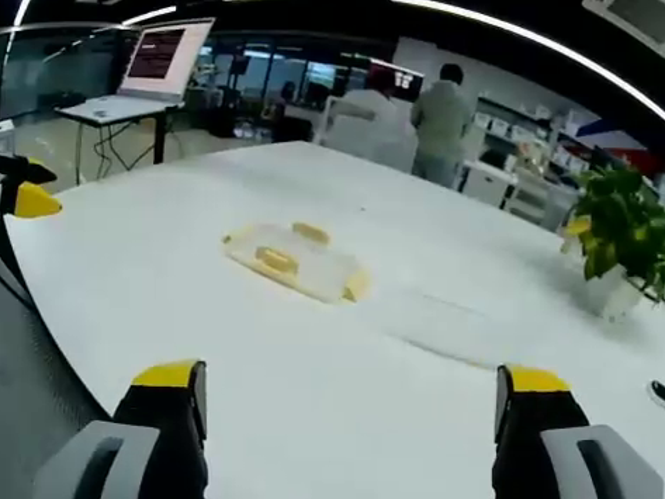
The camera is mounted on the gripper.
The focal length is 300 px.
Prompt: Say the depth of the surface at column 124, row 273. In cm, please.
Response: 29.6 cm.

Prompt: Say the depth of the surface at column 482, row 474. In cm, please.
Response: 17.5 cm.

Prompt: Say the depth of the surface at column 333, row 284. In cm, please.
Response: 37.3 cm.

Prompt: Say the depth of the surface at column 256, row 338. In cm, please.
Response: 27.8 cm.

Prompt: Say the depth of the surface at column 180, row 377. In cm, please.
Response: 8.7 cm.

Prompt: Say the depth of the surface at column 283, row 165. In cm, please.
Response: 85.6 cm.

